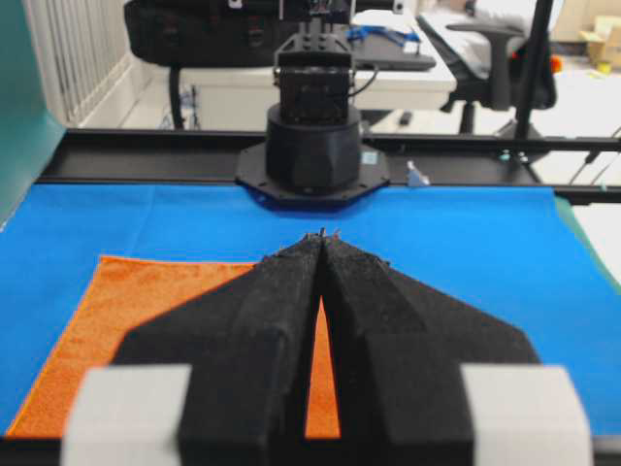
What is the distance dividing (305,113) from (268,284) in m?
0.677

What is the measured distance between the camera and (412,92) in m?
1.602

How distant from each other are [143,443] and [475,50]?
1870mm

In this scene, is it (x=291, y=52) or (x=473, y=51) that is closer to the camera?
(x=291, y=52)

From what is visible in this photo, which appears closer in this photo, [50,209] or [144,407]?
[144,407]

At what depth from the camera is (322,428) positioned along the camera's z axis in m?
0.456

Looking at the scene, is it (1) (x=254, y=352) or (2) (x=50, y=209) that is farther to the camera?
(2) (x=50, y=209)

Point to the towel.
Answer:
(126, 320)

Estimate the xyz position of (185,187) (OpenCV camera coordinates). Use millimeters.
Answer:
(-151, -55, 819)

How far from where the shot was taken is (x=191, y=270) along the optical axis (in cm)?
66.0

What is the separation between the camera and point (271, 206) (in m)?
0.777

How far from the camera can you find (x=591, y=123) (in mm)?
3106

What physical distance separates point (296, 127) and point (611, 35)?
417.8cm

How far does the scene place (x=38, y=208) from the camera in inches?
30.59

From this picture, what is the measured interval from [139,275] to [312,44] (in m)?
0.341

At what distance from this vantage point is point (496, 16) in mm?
1904

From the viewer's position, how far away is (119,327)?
0.580 meters

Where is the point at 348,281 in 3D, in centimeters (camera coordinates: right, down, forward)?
(0.9, 0.9, 10.9)
